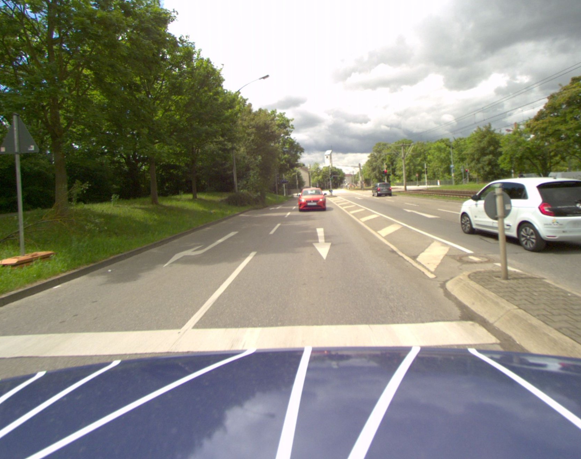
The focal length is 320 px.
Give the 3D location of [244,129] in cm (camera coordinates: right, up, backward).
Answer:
(-387, 856, -2674)

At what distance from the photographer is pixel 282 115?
45.8m

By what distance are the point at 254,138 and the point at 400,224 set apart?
1687 centimetres

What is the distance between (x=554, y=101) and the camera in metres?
21.9

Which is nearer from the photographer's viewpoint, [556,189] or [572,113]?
[556,189]

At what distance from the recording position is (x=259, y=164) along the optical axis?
26.5 meters

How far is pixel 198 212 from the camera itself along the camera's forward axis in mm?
17658

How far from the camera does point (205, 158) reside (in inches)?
935

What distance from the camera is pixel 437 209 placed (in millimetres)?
17165

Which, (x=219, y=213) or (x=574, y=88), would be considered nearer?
(x=219, y=213)

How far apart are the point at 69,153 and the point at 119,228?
311 cm

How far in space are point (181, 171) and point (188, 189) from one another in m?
2.38

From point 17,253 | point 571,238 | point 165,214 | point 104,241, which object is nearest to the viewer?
point 571,238

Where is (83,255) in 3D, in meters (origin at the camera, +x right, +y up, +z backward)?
(-4.52, -0.51, -7.41)

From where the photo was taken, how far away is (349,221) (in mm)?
14321

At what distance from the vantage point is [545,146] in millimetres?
25936

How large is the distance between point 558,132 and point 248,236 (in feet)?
83.4

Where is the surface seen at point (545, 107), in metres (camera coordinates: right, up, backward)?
(20.91, 9.91, -23.90)

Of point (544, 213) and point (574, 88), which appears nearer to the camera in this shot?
point (544, 213)

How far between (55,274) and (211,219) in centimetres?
994

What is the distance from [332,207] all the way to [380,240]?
13678 millimetres

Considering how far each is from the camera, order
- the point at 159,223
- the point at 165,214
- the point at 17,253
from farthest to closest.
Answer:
the point at 165,214 → the point at 159,223 → the point at 17,253

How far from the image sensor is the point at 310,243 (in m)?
9.37
